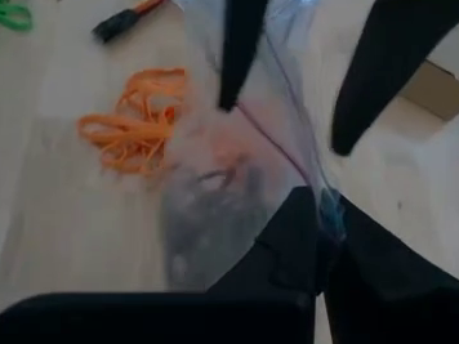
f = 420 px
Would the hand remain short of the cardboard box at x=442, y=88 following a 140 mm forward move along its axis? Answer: Yep
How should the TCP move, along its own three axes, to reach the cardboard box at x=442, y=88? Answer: Right by 16.9 cm, down by 5.3 cm, forward by 33.0 cm
